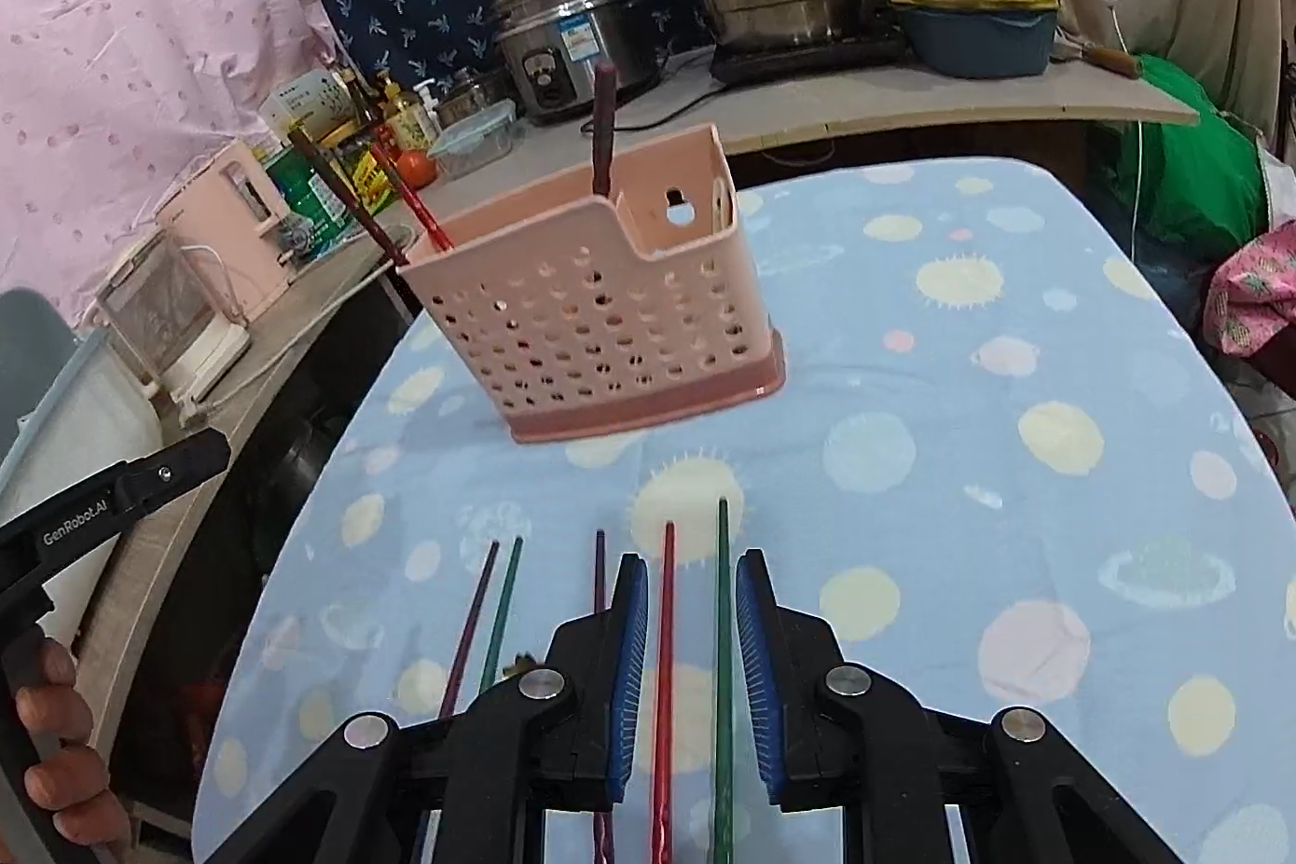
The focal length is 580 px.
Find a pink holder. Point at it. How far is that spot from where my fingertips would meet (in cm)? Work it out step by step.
Where the fingertips would meet: at (694, 589), depth ≈ 12.9 cm
Pink holder: at (605, 300), depth ≈ 29.4 cm
Ahead = object depth - fingertip depth = 29.4 - 12.9 = 16.5 cm
Right of the fingertips ≈ -4.5 cm
Down from the fingertips ≈ -10.4 cm
Total distance = √(ahead² + right² + down²) = √(16.5² + (-4.5)² + (-10.4)²) = 20.0 cm
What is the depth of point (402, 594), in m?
0.319
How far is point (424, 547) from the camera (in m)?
0.340
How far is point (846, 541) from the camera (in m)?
0.255
